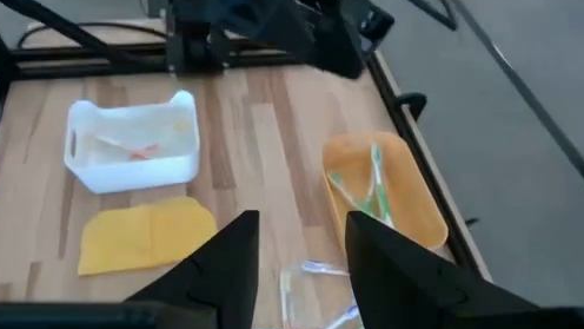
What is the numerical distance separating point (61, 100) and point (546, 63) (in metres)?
2.654

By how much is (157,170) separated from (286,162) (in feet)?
0.722

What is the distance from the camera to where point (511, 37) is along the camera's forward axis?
249.6 centimetres

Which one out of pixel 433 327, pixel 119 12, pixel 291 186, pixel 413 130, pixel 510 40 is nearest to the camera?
pixel 433 327

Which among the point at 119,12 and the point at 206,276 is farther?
the point at 119,12

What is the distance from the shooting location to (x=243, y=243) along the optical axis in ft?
0.264

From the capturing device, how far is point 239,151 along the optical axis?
2.196 ft

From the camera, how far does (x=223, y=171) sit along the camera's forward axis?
64.1 centimetres

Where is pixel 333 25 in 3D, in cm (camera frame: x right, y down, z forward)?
(2.6, -8.9, 24.5)

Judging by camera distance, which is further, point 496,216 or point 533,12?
point 533,12

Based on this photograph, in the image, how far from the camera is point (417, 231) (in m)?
0.592

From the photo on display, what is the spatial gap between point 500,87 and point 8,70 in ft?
7.605

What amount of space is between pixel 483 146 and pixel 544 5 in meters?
1.568

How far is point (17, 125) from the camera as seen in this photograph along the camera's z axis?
636 millimetres

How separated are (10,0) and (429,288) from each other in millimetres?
737

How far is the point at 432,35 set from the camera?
2.420m

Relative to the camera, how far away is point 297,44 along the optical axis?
0.213m

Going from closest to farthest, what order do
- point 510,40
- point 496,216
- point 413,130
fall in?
point 413,130 < point 496,216 < point 510,40

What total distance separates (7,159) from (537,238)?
188.8 cm

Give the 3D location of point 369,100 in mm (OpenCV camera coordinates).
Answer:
(154, -129, 781)

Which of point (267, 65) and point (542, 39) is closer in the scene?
point (267, 65)

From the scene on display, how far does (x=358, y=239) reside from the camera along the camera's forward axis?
95 millimetres

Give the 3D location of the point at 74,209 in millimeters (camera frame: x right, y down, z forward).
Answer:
(-336, 69, 565)
